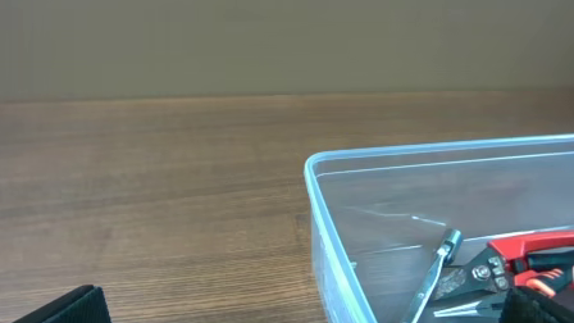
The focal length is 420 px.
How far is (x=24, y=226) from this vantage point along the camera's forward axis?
1.231 feet

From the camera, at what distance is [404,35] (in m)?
0.617

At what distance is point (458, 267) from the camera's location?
33.2cm

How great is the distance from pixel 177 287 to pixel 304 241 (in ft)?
0.364

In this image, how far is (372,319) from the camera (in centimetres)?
18.2

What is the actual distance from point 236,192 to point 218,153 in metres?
0.080

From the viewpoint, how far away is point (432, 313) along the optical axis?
302mm

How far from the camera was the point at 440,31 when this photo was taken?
2.038 ft

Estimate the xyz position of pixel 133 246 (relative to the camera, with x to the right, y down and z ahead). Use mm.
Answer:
(-128, 72, 356)

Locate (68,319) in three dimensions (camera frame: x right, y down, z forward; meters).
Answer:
(-0.042, 0.031, 0.083)

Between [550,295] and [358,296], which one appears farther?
[550,295]

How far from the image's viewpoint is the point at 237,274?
331 mm

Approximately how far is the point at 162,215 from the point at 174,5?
30.2 cm

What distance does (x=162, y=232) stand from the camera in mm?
372

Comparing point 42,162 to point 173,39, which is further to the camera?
point 173,39

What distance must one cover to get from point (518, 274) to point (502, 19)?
0.472 meters

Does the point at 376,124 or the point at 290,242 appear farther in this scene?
the point at 376,124
